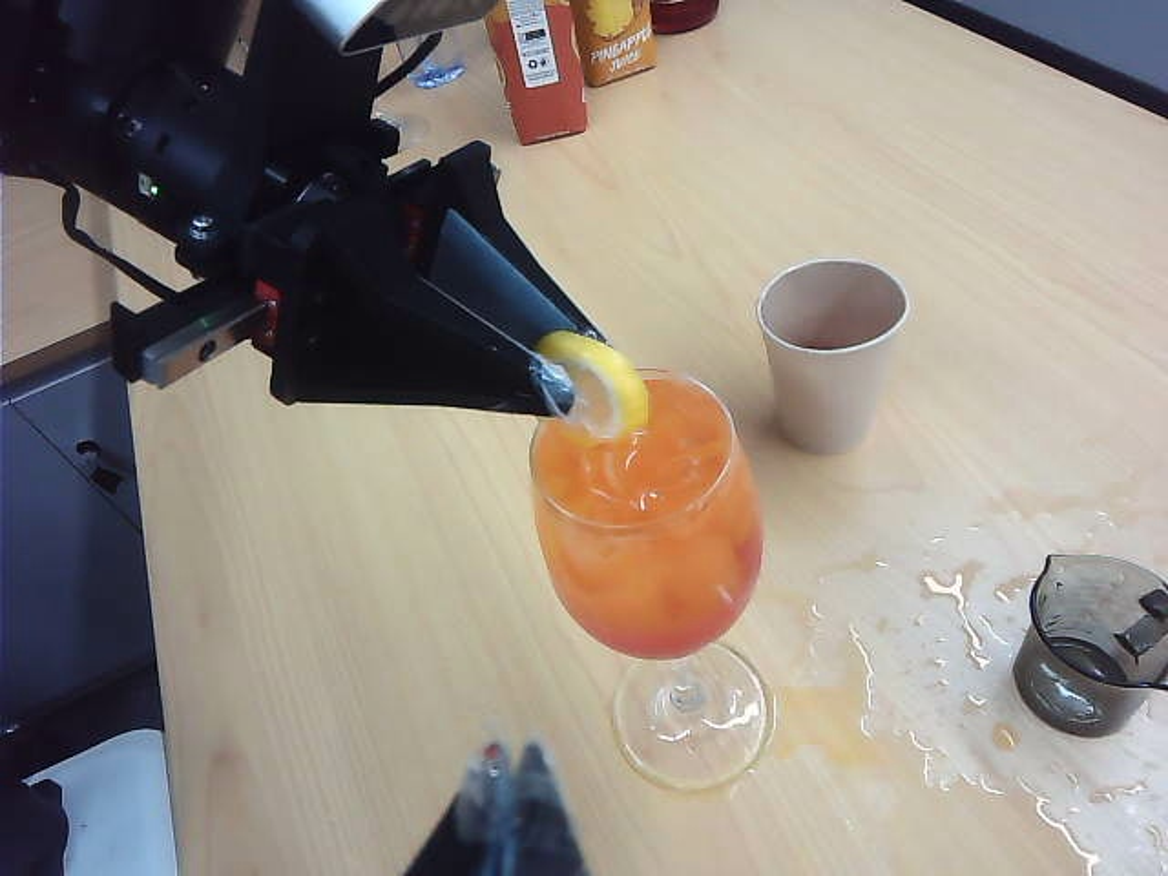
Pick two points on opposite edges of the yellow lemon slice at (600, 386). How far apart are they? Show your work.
Physical span ≈ 3.5 cm
Edge pixels: (576, 334), (623, 436)
Span in the image = √((623 − 576)² + (436 − 334)²) = 112 px
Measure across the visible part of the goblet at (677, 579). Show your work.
Physical span ≈ 6.6 cm
Edge pixels: (568, 611), (761, 555)
Span in the image = √((761 − 568)² + (611 − 555)²) = 201 px
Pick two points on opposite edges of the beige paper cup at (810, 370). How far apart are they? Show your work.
Physical span ≈ 10.8 cm
Edge pixels: (786, 438), (851, 260)
Span in the image = √((851 − 786)² + (438 − 260)²) = 189 px
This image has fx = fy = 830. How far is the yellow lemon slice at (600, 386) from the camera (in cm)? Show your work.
Distance = focal length × physical span ÷ span in the image = 830 × 3.5 ÷ 112 = 25.9 cm
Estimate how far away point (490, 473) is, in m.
0.526
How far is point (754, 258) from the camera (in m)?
0.620
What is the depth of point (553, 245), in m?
0.676
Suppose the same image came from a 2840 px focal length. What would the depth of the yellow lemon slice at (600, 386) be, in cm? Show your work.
Distance = focal length × physical span ÷ span in the image = 2840 × 3.5 ÷ 112 = 88.8 cm
